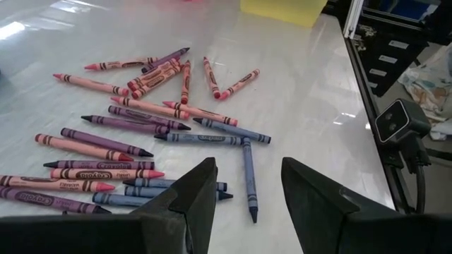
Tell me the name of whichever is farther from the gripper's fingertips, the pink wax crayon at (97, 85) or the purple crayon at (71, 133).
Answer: pink wax crayon
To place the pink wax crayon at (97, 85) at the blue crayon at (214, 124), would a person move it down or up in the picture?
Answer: down
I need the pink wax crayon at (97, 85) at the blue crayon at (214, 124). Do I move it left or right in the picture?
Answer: right
